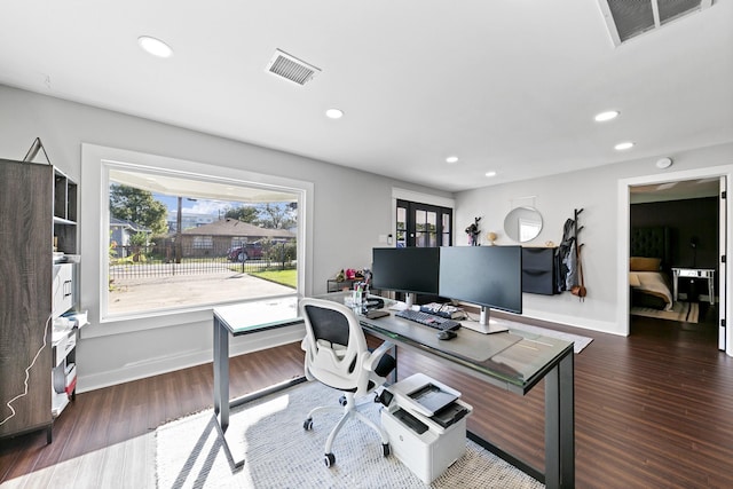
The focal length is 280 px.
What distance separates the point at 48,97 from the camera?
2174 millimetres

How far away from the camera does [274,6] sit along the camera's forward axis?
1349 mm

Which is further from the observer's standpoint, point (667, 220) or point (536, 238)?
point (667, 220)

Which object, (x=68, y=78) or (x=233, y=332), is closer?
(x=233, y=332)

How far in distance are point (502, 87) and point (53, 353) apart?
3.52 meters

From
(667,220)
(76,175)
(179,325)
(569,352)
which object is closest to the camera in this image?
(569,352)

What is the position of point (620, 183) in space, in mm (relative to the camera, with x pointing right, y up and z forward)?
(3593, 860, 3906)

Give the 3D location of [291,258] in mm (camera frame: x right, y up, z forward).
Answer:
(-1011, -185, 3717)

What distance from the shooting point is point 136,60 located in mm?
1741

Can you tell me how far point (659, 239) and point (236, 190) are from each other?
851cm

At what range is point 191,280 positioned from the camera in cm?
301

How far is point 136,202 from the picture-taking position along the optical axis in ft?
8.78

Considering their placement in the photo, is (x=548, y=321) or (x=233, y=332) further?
(x=548, y=321)

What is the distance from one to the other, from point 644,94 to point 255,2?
2757 millimetres

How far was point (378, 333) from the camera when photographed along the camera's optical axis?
5.48 ft

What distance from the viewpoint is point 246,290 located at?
3.38 m

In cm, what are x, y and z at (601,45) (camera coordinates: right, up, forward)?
(135, 115, 159)

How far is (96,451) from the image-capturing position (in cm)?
166

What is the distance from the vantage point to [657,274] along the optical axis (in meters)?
5.19

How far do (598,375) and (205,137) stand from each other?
4627 mm

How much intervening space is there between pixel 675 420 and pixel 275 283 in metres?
3.84

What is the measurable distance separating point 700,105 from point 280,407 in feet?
13.7

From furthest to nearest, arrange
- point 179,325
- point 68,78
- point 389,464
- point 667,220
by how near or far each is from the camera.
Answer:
point 667,220
point 179,325
point 68,78
point 389,464
